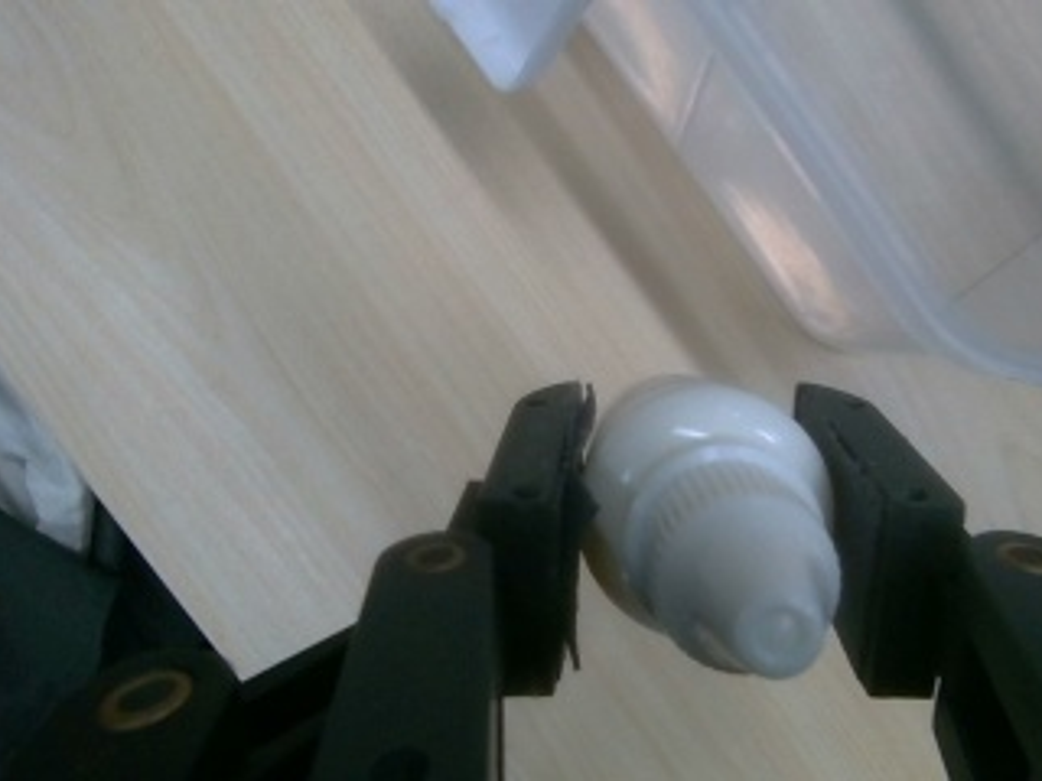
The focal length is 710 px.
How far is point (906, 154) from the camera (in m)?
0.235
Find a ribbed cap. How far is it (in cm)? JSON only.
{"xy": [714, 525], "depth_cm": 7.5}
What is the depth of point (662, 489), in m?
0.081
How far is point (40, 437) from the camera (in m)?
0.237
